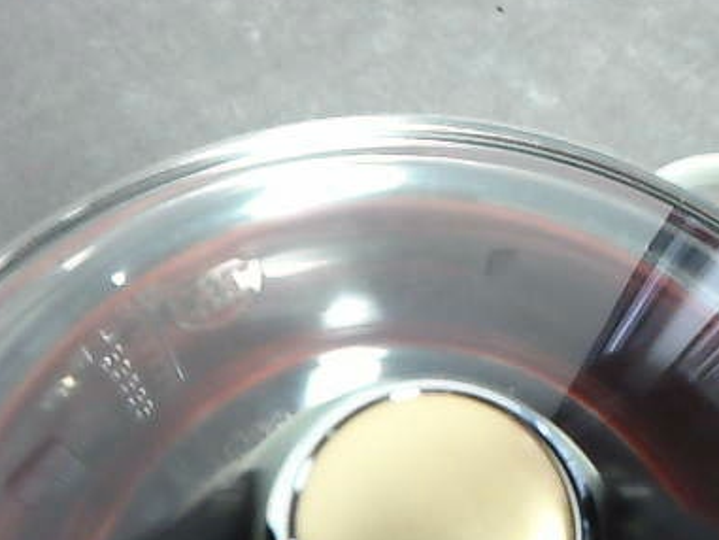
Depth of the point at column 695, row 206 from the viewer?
Approximately 20.7 cm

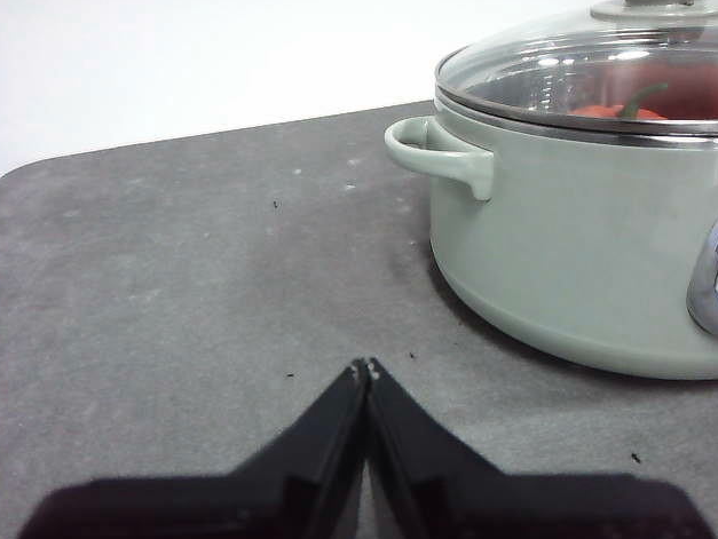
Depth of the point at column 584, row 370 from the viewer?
Approximately 28.3 cm

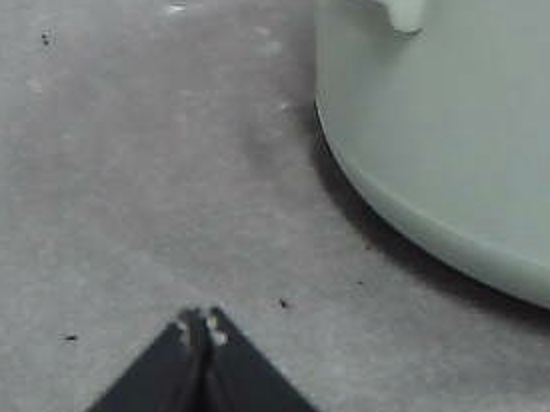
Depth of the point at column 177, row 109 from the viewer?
Approximately 42.8 cm

